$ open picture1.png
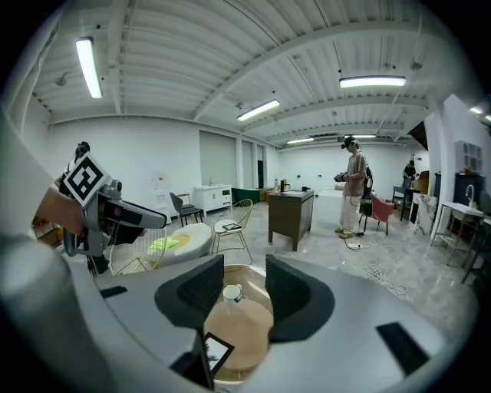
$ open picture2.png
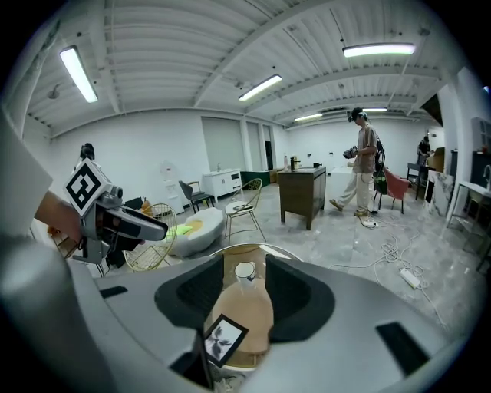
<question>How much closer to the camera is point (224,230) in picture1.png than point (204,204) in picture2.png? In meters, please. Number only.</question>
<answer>1.60</answer>
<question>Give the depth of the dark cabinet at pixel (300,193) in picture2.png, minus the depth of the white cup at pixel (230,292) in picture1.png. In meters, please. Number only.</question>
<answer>0.94</answer>
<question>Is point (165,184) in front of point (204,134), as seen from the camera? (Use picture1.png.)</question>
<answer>Yes</answer>
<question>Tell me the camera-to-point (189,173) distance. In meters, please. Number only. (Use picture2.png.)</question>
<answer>2.84</answer>
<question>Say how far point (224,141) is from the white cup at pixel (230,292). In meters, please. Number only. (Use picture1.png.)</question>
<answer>4.23</answer>
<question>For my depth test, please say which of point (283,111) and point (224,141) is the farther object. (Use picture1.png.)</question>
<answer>point (224,141)</answer>
